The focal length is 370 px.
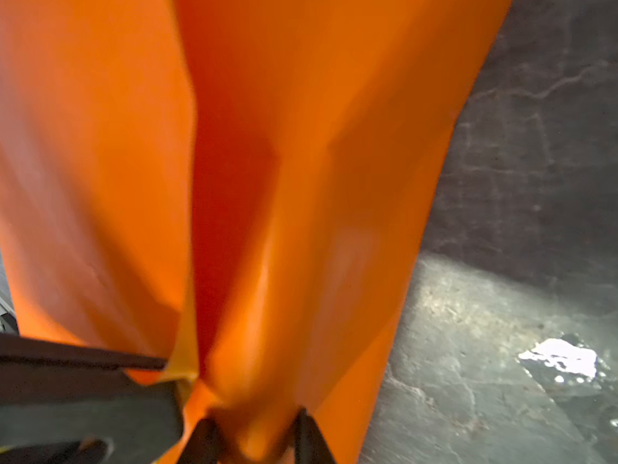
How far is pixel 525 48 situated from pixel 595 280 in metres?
0.06

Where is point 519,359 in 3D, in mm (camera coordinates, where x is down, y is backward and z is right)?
(37, -125, 63)

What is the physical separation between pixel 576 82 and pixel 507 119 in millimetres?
15

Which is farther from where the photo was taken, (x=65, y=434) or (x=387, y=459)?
(x=387, y=459)

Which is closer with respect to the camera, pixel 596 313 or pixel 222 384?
pixel 222 384

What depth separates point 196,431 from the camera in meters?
0.08

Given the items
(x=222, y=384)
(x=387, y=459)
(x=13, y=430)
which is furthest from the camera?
(x=387, y=459)

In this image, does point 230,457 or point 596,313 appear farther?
point 596,313

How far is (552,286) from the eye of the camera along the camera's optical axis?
114 millimetres

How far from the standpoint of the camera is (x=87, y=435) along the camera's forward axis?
0.07 m

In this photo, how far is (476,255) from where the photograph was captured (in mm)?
122

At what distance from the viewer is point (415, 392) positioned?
0.484ft

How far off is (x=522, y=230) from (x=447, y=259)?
2.2cm

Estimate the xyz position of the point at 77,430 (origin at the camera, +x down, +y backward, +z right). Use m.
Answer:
(0.036, -0.065, -0.044)

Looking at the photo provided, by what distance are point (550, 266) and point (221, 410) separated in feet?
0.31

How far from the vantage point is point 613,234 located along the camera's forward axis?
104 mm

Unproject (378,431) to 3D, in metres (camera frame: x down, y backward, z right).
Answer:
(0.079, -0.163, 0.028)

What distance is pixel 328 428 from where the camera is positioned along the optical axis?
0.12 metres

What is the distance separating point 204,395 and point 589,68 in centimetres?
11.5

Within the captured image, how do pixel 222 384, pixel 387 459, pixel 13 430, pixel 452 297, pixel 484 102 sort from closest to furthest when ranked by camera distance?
1. pixel 13 430
2. pixel 222 384
3. pixel 484 102
4. pixel 452 297
5. pixel 387 459

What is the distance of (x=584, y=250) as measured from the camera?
10.8 centimetres

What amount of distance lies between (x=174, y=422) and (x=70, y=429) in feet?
0.07

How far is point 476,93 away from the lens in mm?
108
